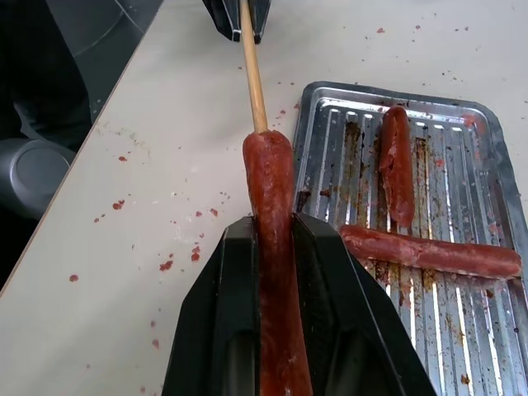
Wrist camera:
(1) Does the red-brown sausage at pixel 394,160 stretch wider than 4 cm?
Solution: no
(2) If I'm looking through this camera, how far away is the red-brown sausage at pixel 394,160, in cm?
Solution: ~21.0 cm
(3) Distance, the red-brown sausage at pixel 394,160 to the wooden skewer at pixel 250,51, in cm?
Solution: ~12.4 cm
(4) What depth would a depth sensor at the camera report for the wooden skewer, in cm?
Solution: ~13.4 cm
